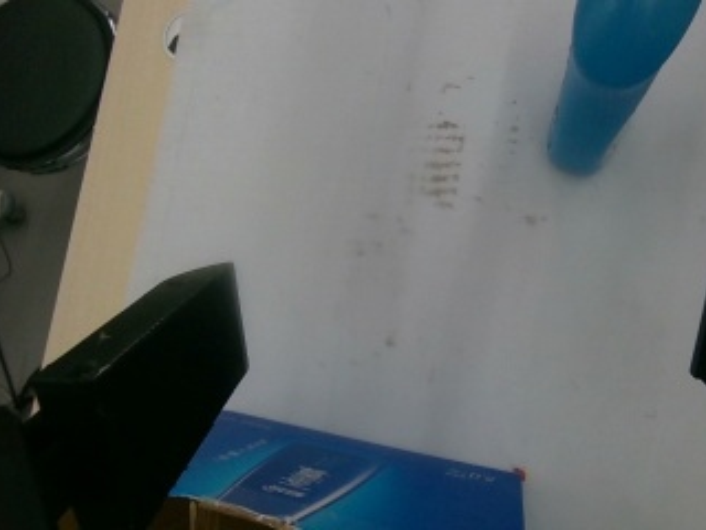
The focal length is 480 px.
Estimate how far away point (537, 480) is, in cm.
34.5
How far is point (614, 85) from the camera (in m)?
0.229
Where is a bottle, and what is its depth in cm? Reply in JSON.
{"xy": [627, 32], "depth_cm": 20.9}
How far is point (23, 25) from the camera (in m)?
0.809
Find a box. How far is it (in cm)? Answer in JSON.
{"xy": [276, 475], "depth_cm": 26.4}
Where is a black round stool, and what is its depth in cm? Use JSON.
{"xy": [38, 51], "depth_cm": 79.6}
